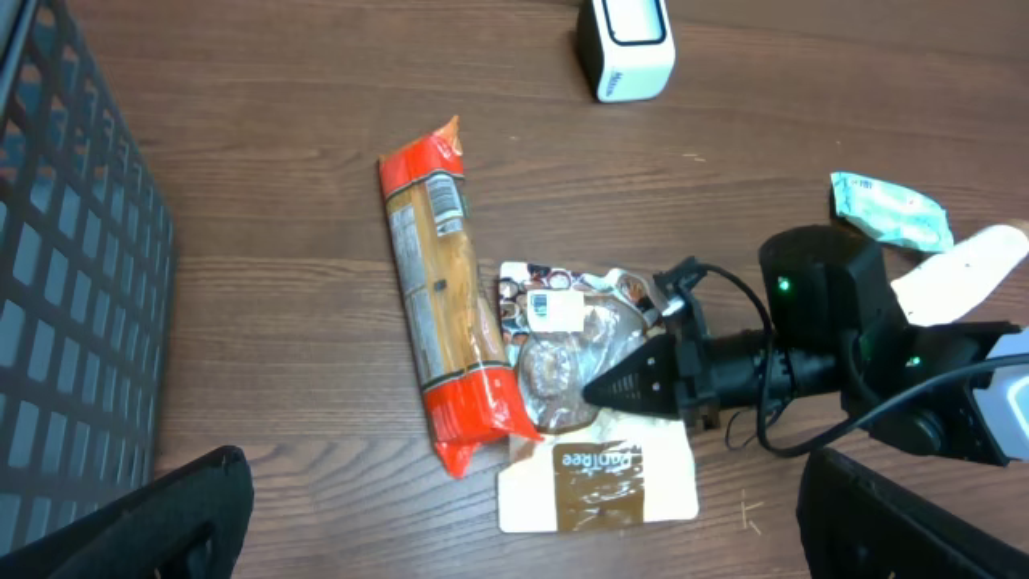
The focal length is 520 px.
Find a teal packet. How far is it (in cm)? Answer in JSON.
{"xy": [885, 208], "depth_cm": 58.2}
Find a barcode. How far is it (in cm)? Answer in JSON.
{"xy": [444, 198], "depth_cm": 45.2}
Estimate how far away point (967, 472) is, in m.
0.50
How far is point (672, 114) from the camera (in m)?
0.62
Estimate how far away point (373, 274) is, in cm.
47.2
